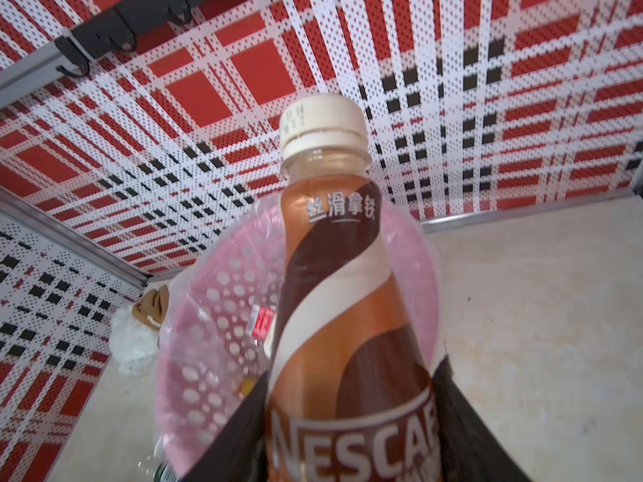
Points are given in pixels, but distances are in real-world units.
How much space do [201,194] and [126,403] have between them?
1.421 feet

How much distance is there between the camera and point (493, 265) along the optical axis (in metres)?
0.44

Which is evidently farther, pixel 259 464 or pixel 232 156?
pixel 232 156

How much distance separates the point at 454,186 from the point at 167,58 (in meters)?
0.50

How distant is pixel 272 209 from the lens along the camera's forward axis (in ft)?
1.08

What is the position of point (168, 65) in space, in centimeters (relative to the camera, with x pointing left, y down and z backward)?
(21.1, -22.8, -39.2)

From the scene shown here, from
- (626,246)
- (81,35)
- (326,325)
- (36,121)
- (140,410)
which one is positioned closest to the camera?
(326,325)

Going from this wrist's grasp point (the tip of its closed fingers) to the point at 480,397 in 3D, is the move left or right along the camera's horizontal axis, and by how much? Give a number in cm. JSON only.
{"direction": "right", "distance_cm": 21.1}

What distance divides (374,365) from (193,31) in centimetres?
43.7

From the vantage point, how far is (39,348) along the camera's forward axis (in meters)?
0.65

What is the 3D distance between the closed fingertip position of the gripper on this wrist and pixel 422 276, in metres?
0.13

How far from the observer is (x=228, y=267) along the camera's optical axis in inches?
13.10

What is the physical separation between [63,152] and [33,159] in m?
0.07

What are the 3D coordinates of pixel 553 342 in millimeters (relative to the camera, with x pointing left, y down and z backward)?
(-326, 133, -353)

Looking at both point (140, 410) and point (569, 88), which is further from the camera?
point (140, 410)

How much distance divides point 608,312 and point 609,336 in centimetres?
3.4

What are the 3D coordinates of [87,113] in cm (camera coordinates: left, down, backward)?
(37.4, -19.1, -46.5)

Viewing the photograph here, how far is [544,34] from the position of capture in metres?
0.30

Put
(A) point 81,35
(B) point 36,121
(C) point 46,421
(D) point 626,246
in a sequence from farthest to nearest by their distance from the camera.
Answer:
(C) point 46,421
(B) point 36,121
(D) point 626,246
(A) point 81,35

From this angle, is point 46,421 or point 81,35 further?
point 46,421

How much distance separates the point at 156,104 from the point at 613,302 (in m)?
0.73

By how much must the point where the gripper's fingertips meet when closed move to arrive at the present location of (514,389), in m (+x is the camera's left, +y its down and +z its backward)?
(-0.252, 0.137, -0.249)

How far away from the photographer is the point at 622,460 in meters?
0.27

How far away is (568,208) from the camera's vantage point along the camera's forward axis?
446 mm

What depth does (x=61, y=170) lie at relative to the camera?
0.57 metres

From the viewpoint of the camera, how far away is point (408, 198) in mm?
543

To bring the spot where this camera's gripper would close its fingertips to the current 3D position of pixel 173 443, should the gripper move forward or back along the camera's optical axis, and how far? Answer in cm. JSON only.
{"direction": "forward", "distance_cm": 11.8}
